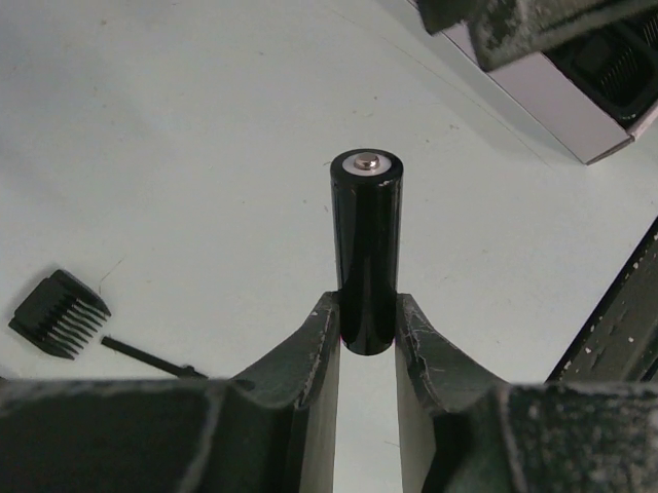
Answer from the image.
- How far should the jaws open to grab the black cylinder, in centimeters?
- 1.6 centimeters.
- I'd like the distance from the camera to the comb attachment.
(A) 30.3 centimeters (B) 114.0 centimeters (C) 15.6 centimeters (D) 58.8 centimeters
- A
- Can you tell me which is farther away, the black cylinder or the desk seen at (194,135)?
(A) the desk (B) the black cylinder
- A
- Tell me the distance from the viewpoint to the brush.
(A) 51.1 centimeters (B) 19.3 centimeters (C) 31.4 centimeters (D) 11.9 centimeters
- C
